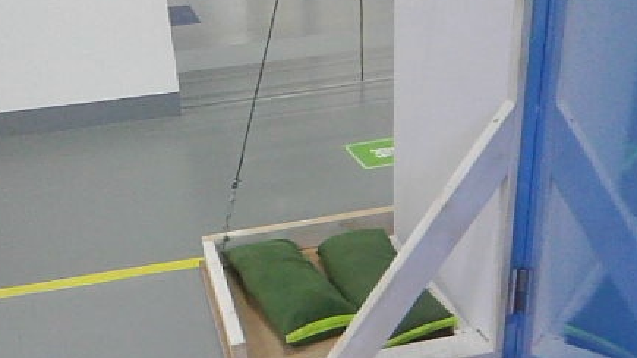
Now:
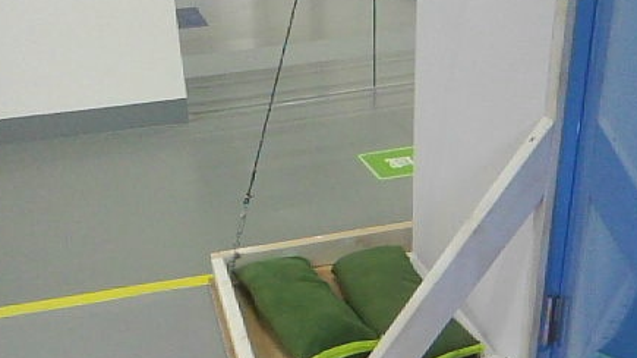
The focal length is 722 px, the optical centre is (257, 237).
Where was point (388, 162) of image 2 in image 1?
[374, 152]
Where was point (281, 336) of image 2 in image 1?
[267, 312]
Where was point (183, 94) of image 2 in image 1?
[176, 88]
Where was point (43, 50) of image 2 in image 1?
[39, 45]
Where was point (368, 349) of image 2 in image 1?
[348, 322]
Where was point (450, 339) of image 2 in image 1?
[425, 312]
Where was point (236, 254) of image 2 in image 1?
[226, 237]
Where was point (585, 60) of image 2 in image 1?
[542, 46]
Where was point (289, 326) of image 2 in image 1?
[274, 302]
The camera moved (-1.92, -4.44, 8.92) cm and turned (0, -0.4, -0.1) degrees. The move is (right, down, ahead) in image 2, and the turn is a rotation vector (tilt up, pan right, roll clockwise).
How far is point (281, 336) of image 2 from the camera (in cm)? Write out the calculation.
Match in image 1: (267, 312)
Lens distortion: small
With the camera's turn undone = (267, 312) rotated by (0, 0.4, 0.1) degrees = (272, 312)
Shift in y = 312 - 336 = -24 px
Pixels from centre = 312 - 237 = 75 px
Depth = (focal length * move down - pixels from centre * move ahead) / shift = (722 * (-4.44) - 75 * 8.92) / (-24) = (-3205.68 - 669) / (-24) = -3874.68 / (-24) = 161.4 cm
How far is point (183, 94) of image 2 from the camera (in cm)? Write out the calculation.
Match in image 1: (176, 88)
Lens distortion: small
With the camera's turn undone = (176, 88) rotated by (0, 0.4, 0.1) degrees = (181, 88)
Shift in y = 88 - 94 = -6 px, too small to triangulate
Depth: about 330.3 cm
